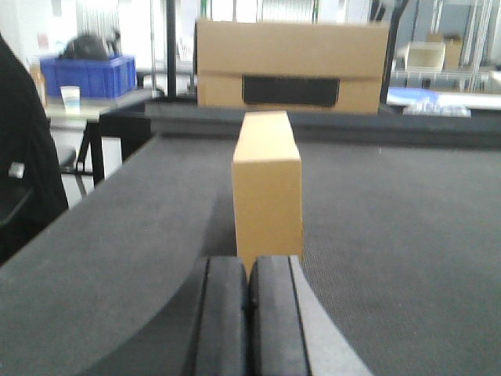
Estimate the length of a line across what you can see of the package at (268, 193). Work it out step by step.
Real size ≈ 5.4 cm
Edge pixels: (233, 194), (301, 193)
Size in the image = √((301 − 233)² + (194 − 193)²) = 68 px
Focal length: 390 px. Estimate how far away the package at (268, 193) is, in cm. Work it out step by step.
Distance from the camera = focal length × real size ÷ size in the image = 390 × 5.4 ÷ 68 = 31.0 cm
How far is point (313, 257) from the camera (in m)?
0.447
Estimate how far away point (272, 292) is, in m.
0.095
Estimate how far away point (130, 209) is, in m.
0.578
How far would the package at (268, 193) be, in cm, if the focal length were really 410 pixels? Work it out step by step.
Distance from the camera = focal length × real size ÷ size in the image = 410 × 5.4 ÷ 68 = 32.6 cm
